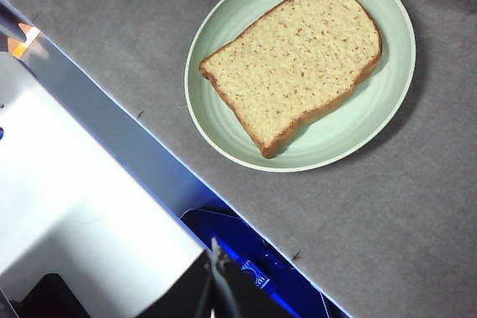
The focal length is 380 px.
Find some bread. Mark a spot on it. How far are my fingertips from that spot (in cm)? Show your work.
Where the fingertips would meet: at (214, 258), depth ~ 13.4 cm
Bread: at (302, 58), depth ~ 33.5 cm
Forward = object depth - fingertip depth = 33.5 - 13.4 = 20.1 cm
Right of the fingertips ~ 7.7 cm
Down from the fingertips ~ -13.8 cm
Straight-line distance = sqrt(forward**2 + right**2 + down**2) = sqrt(20.1**2 + 7.7**2 + (-13.8)**2) = 25.6 cm
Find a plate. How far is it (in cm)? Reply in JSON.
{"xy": [345, 129], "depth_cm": 32.8}
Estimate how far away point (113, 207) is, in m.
0.390
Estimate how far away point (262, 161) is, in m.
0.335
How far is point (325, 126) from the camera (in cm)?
33.5
